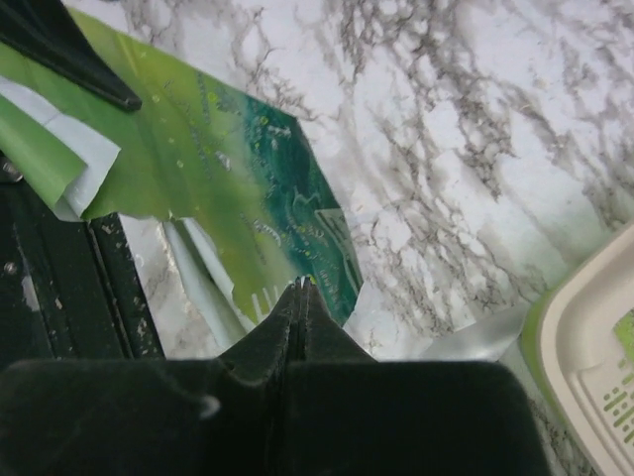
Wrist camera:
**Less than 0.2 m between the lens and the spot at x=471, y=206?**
nope

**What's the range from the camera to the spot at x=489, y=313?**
0.40 m

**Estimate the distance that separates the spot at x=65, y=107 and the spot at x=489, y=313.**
0.39 m

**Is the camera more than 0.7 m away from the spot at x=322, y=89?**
nope

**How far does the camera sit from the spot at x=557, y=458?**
0.38 m

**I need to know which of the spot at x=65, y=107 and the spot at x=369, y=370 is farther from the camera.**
the spot at x=65, y=107

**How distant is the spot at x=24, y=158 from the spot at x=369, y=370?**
0.13 m

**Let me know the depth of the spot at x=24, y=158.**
0.11 m

